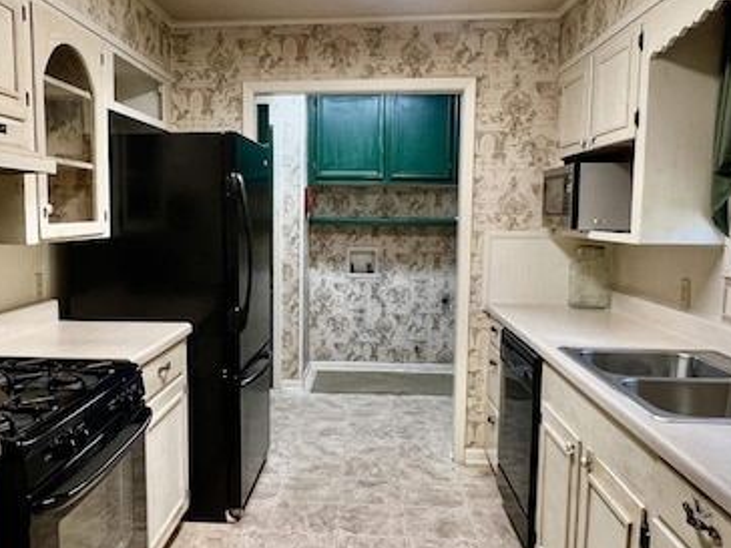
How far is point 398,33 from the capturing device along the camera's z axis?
11.3 feet

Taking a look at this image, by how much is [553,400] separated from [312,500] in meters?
1.37

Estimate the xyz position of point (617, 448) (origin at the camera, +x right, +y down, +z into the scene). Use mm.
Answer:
(653, 460, 1708)

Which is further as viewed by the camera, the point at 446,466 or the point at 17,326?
the point at 446,466

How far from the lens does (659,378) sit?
7.04 feet

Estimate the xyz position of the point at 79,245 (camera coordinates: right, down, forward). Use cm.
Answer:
(-127, -12, 265)

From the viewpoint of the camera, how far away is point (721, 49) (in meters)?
2.36

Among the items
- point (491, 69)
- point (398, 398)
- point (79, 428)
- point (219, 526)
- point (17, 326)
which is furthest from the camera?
point (398, 398)

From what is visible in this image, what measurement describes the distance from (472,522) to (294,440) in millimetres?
1354

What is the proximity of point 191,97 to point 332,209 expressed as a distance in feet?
7.00

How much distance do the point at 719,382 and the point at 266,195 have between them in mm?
2112

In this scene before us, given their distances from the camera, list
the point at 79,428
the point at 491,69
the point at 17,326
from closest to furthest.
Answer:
the point at 79,428 → the point at 17,326 → the point at 491,69

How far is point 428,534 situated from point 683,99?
202 cm

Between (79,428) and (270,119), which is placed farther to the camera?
(270,119)

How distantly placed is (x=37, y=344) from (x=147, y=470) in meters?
0.63

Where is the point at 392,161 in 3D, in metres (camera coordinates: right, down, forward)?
(0.20, -0.90, 5.07)

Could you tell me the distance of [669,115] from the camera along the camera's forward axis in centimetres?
238

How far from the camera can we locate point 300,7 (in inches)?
127

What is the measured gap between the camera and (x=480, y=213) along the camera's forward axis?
11.6ft

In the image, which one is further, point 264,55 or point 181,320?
point 264,55

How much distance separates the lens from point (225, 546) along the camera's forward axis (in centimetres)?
259

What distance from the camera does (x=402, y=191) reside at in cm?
546

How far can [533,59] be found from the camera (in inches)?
137
